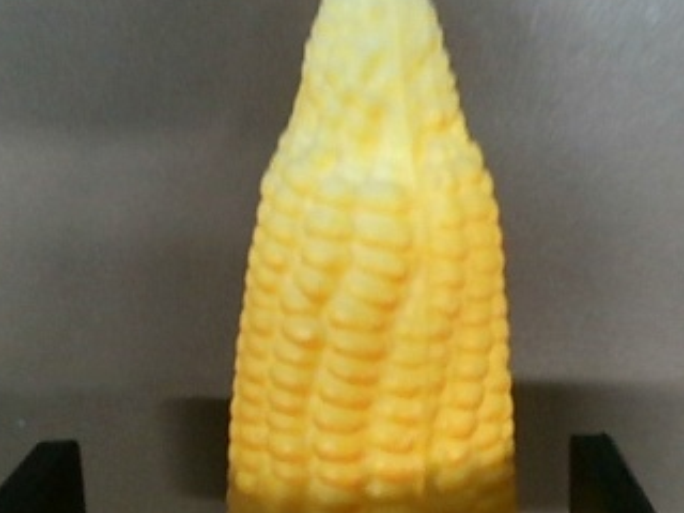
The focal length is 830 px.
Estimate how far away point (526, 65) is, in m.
0.147
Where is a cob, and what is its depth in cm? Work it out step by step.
Position in the image: (372, 334)
Edges: (244, 300), (507, 300)
Apparent size = 507 - 244 = 263 px
True size ~ 4.0 cm
Distance = focal length * true size / apparent size = 830 * 4.0 / 263 = 12.6 cm
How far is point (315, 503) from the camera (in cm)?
12.1
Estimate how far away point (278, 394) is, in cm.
12.2
